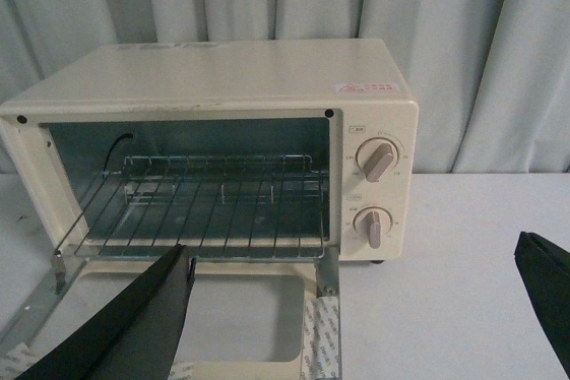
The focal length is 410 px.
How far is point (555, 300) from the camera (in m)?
0.086
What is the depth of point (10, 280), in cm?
42.9
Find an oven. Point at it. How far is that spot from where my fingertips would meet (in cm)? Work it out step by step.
Where the fingertips would meet: at (336, 247), depth ≈ 10.0 cm
Oven: at (259, 154), depth ≈ 54.0 cm
Forward = object depth − fingertip depth = 54.0 − 10.0 = 44.0 cm
Right of the fingertips ≈ -6.8 cm
Down from the fingertips ≈ -2.5 cm
Straight-line distance = √(forward² + right² + down²) = √(44.0² + (-6.8)² + (-2.5)²) = 44.6 cm
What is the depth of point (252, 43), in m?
0.474
